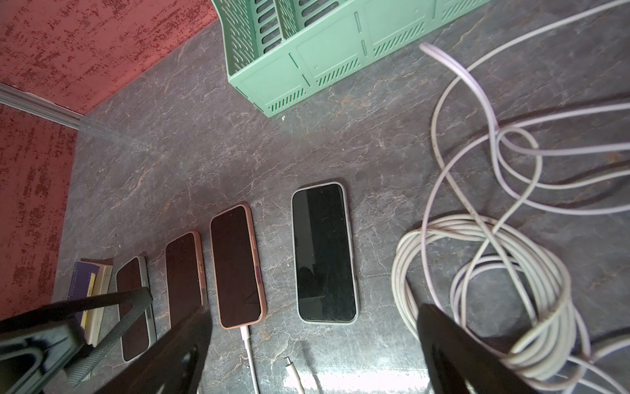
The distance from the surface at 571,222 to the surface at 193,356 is 29 centimetres.
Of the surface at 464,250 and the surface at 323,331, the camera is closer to the surface at 464,250.
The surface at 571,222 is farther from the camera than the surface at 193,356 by 10 centimetres.
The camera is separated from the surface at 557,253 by 19 centimetres.
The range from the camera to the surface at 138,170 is 48 centimetres.
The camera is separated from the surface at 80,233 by 53 centimetres.
